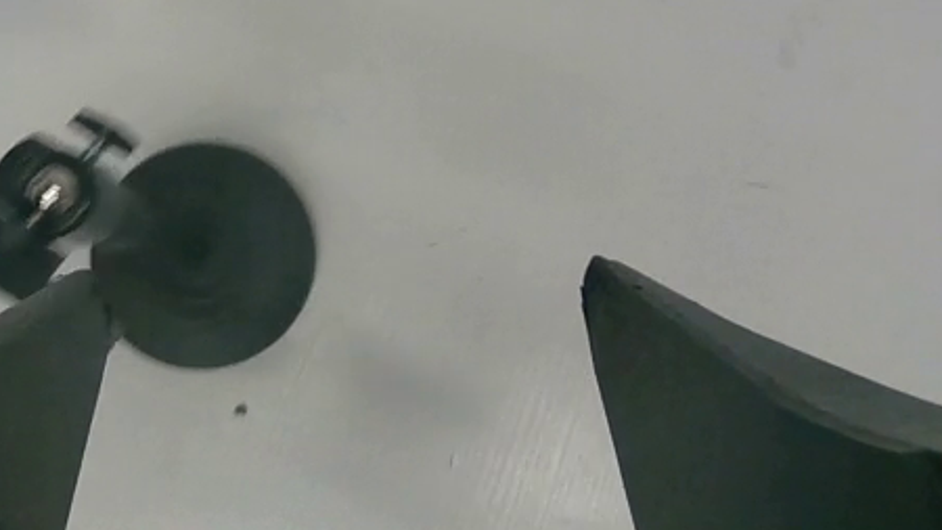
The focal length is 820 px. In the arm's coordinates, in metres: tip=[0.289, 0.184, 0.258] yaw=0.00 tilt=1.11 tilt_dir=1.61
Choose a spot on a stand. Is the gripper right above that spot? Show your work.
Stand: at (204, 254)
Spot straight below the gripper: (389, 335)
Gap right in the image: about -0.088 m
Gap up in the image: about 0.038 m
Image right, in the arm's axes = (cos(yaw), sin(yaw)) = (cos(0.00), sin(0.00)) = (1.000, 0.000)
Image up, in the arm's axes = (-sin(yaw), cos(yaw)) = (0.000, 1.000)
Move = gap right * image right + gap up * image up = -0.088 * (1.000, 0.000) + 0.038 * (0.000, 1.000) = (-0.088, 0.038) m
New position = tip + move = (0.289, 0.184) + (-0.088, 0.038) = (0.201, 0.222) m
Distance to move = sqrt((-0.088)^2 + 0.038^2) = 0.096 m
Lined up (within 0.02 m)? 0.096 >= 0.02, so no
